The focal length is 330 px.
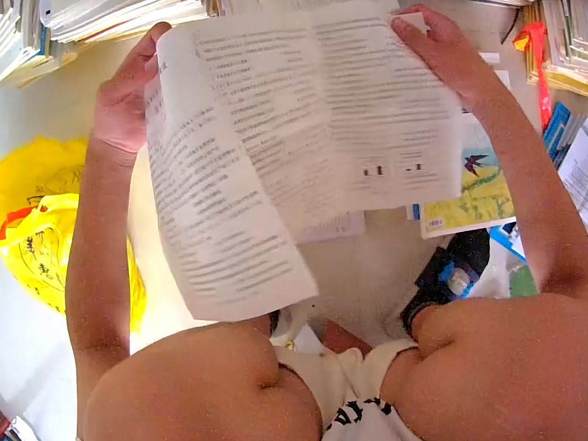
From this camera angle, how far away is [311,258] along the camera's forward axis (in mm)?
611

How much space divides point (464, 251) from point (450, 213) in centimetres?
10.5

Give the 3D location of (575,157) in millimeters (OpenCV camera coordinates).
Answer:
(551, -128, 464)

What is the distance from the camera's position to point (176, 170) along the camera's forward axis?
10.35 inches

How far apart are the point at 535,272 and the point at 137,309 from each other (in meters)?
0.730

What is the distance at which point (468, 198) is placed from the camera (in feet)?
1.576

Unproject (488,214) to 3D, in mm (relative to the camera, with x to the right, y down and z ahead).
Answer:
(327, -10, 488)

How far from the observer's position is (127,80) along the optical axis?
24.5 centimetres

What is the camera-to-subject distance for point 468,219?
1.614ft

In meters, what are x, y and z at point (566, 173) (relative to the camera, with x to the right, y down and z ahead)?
(0.529, -0.093, 0.477)

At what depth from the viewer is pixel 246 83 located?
0.258m

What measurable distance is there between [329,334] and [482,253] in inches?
13.92

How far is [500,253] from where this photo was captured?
22.23 inches

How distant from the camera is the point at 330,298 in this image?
0.634m

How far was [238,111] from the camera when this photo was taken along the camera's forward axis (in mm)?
250
